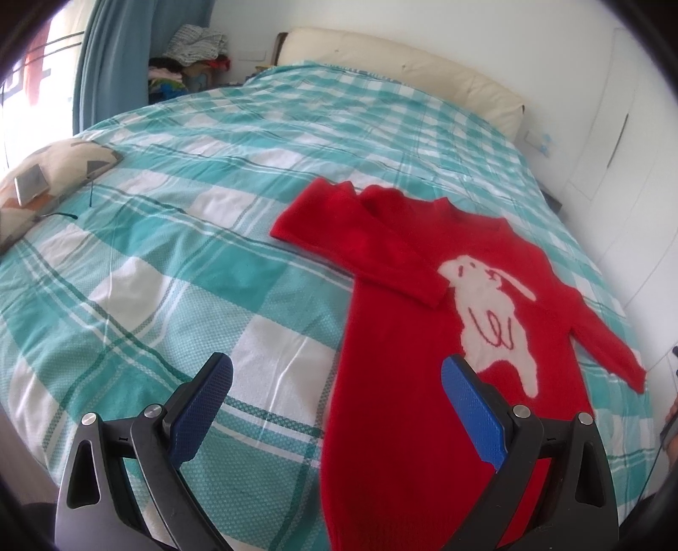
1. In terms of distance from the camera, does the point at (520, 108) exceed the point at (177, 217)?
Yes.
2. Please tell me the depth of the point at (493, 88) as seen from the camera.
104.0 cm.
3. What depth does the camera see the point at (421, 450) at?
15.1 cm.
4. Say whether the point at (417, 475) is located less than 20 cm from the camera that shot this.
Yes.
